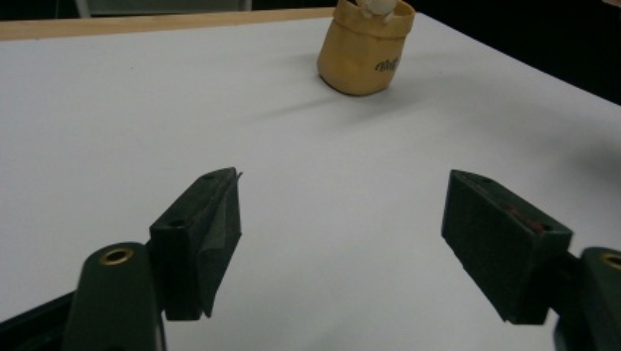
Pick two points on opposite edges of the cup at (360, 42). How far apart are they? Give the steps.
Actual span ≈ 7.5 cm
Edges: (327, 31), (400, 56)
Apparent span = √((400 - 327)² + (56 - 31)²) = 77 px
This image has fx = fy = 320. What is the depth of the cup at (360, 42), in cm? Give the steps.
Depth = focal length · actual span / apparent span = 320 · 7.5 / 77 = 31.2 cm
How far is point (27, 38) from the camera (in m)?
0.320
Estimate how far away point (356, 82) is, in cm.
30.5
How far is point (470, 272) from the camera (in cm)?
8.8
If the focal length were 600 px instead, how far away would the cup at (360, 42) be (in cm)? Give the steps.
Depth = focal length · actual span / apparent span = 600 · 7.5 / 77 = 58.4 cm
